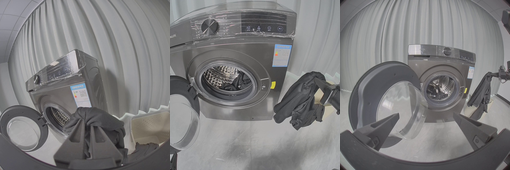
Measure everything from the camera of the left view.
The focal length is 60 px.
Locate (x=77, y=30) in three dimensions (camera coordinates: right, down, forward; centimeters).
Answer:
(-10.6, -75.2, 69.6)

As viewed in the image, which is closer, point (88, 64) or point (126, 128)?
point (88, 64)

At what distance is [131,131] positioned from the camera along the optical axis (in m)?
0.277

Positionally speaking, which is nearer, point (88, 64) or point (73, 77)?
point (73, 77)

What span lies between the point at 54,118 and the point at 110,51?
899mm

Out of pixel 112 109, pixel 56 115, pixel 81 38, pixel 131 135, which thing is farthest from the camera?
pixel 112 109

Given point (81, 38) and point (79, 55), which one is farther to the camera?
point (81, 38)

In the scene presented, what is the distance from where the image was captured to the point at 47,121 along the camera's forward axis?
0.490 meters

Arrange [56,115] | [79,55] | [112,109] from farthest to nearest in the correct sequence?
[112,109]
[56,115]
[79,55]

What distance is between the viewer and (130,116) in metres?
0.720

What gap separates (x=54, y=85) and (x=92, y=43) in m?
0.662

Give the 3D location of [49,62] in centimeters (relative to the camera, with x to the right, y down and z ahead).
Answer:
(-62.5, -39.8, 96.3)

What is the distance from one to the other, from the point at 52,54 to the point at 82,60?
911 millimetres

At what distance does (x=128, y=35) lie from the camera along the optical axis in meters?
0.475

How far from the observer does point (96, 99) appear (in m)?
0.294

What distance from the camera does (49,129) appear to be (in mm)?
541

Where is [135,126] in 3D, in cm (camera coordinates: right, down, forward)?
(42.5, 35.2, 37.7)

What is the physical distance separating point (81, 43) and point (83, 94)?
77.0 centimetres

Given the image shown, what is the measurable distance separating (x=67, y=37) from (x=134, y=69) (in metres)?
0.963

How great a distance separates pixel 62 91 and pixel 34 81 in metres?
0.224

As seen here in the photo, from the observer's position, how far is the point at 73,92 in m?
0.260

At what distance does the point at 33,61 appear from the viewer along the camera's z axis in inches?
40.89

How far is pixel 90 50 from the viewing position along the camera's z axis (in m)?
0.667
